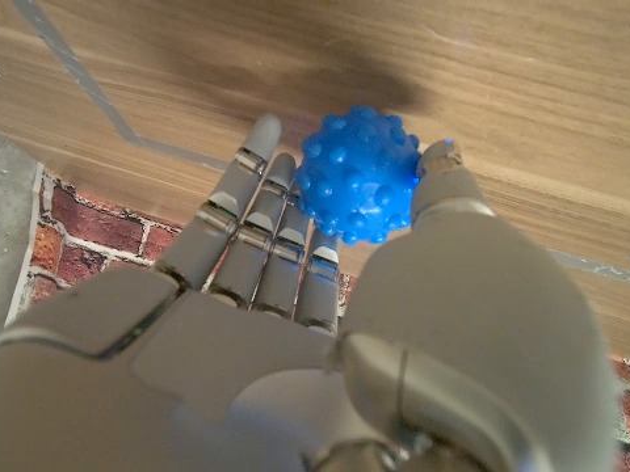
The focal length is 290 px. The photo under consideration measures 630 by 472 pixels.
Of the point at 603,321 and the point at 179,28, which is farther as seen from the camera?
the point at 603,321

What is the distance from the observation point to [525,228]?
23.2 centimetres

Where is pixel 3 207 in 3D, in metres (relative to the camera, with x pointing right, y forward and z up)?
(-0.420, 0.362, 0.035)

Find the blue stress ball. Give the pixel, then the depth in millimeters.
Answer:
(361, 173), 119 millimeters

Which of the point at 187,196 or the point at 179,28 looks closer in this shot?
the point at 179,28

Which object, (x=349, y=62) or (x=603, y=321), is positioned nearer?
(x=349, y=62)

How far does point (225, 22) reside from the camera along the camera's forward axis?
136 mm

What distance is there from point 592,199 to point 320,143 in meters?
0.17

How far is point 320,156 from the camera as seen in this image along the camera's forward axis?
124 mm

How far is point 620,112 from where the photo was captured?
13.3 centimetres

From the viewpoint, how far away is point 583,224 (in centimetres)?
21.0

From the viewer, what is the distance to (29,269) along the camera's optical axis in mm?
361

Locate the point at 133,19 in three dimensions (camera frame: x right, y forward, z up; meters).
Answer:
(-0.093, 0.145, 0.102)

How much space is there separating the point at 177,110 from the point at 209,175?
0.290ft

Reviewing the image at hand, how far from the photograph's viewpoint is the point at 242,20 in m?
0.13

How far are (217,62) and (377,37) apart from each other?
86mm

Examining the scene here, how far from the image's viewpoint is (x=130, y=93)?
201mm

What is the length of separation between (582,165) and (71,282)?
63.6cm
